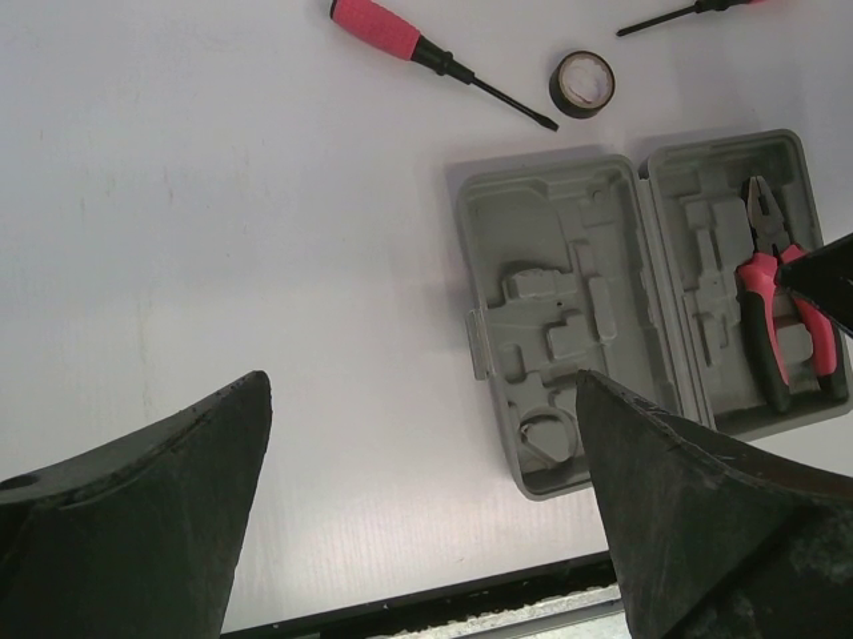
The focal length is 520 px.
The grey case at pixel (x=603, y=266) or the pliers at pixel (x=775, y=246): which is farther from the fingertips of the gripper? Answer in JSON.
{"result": "pliers"}

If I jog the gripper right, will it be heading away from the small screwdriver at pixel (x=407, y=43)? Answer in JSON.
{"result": true}

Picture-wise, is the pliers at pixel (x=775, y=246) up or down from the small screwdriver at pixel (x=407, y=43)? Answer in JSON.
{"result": "down"}

